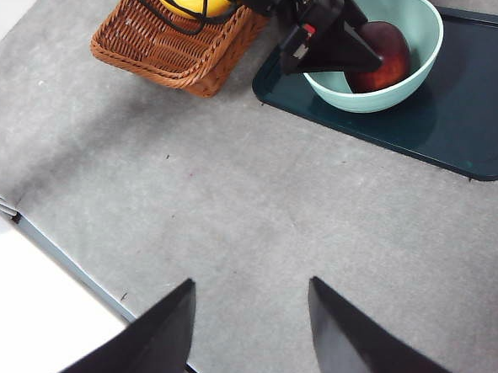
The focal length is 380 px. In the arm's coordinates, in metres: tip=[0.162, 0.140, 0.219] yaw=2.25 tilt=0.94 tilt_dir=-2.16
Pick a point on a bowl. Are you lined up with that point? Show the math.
Bowl: at (415, 15)
Going straight down, the gripper lands at: (349, 360)
Error right in the image ≈ 0.098 m
Error up in the image ≈ 0.266 m
Image right, in the arm's axes = (cos(yaw), sin(yaw)) = (cos(2.25), sin(2.25)) = (-0.628, 0.778)
Image up, in the arm's axes = (-sin(yaw), cos(yaw)) = (-0.778, -0.628)
Move = error right · image right + error up · image up = 0.098 · (-0.628, 0.778) + 0.266 · (-0.778, -0.628) = (-0.268, -0.091) m
New position = tip + move = (0.162, 0.140) + (-0.268, -0.091) = (-0.106, 0.049) m
Length of the move = √((-0.268)² + (-0.091)²) = 0.283 m
Lined up (within 0.02 m)? 0.283 ≥ 0.02, so no
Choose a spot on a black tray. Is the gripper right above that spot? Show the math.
Black tray: at (454, 125)
Going straight down, the gripper lands at: (349, 360)
Error right in the image ≈ 0.113 m
Error up in the image ≈ 0.183 m
Image right, in the arm's axes = (cos(yaw), sin(yaw)) = (cos(2.25), sin(2.25)) = (-0.628, 0.778)
Image up, in the arm's axes = (-sin(yaw), cos(yaw)) = (-0.778, -0.628)
Move = error right · image right + error up · image up = 0.113 · (-0.628, 0.778) + 0.183 · (-0.778, -0.628) = (-0.213, -0.027) m
New position = tip + move = (0.162, 0.140) + (-0.213, -0.027) = (-0.051, 0.113) m
Length of the move = √((-0.213)² + (-0.027)²) = 0.215 m
Lined up (within 0.02 m)? 0.215 ≥ 0.02, so no
